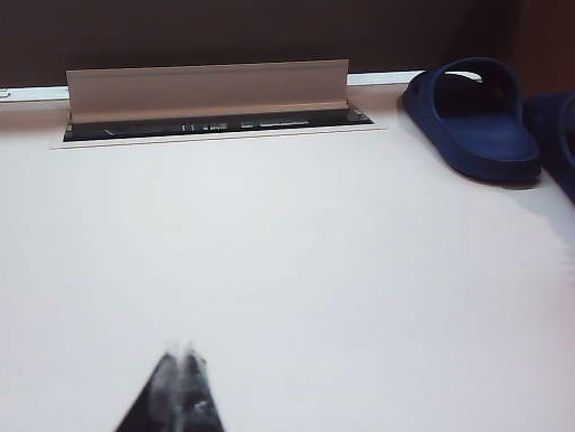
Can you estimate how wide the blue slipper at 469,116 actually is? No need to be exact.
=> Close to 10 cm.
